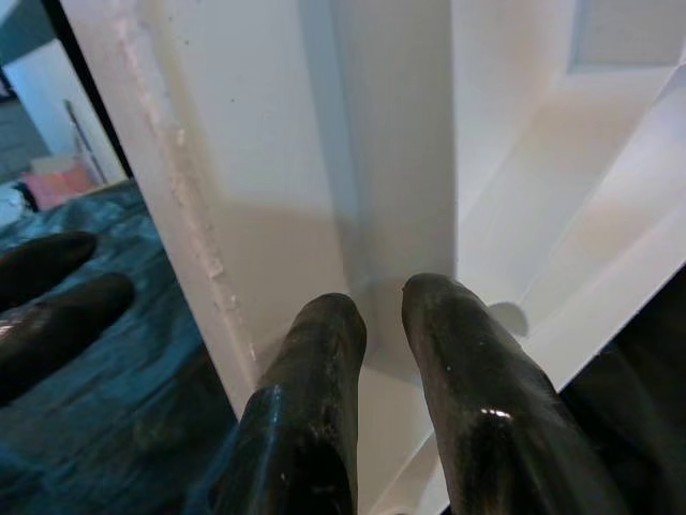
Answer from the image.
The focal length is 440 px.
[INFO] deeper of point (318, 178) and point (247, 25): Point (318, 178)
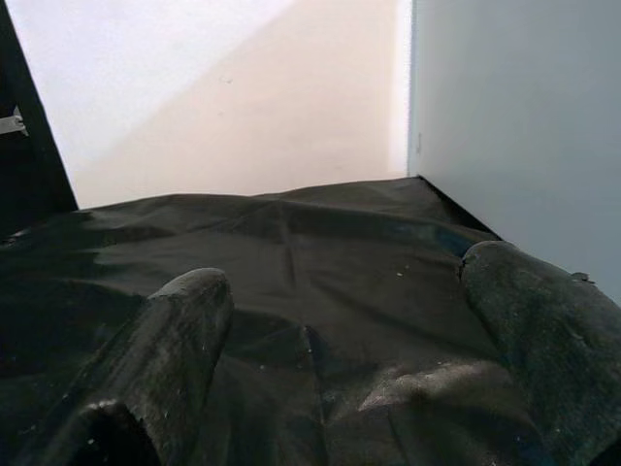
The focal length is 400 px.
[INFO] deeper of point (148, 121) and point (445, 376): Point (148, 121)
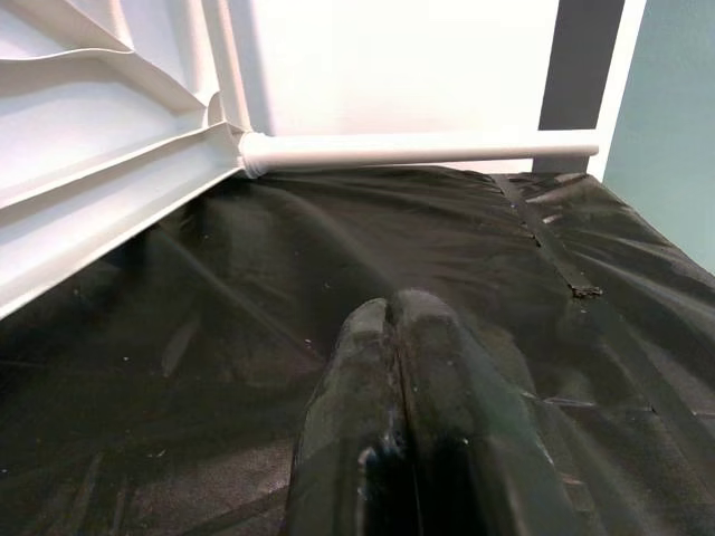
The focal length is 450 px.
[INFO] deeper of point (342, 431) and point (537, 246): Point (537, 246)
